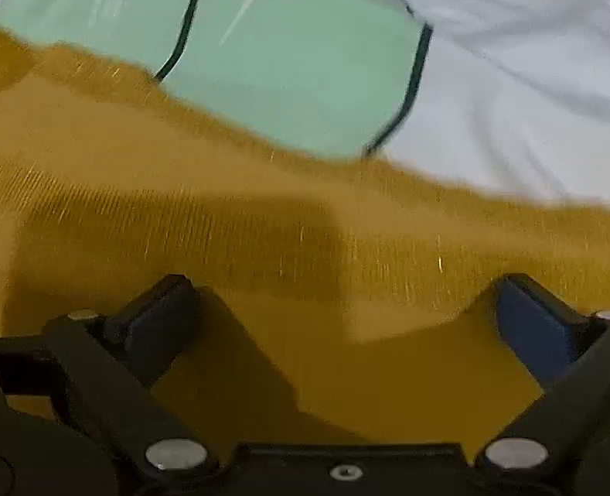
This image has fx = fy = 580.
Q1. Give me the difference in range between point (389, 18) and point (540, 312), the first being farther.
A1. About 3.3 in.

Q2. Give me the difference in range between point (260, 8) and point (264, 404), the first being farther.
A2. About 2.9 in.

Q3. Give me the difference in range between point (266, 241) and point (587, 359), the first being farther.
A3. About 2.8 in.

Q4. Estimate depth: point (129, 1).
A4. About 8.8 in.

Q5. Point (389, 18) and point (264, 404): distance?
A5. About 5.3 in.

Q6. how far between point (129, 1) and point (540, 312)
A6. About 8.2 in.

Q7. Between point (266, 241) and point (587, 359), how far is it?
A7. About 3.5 in.

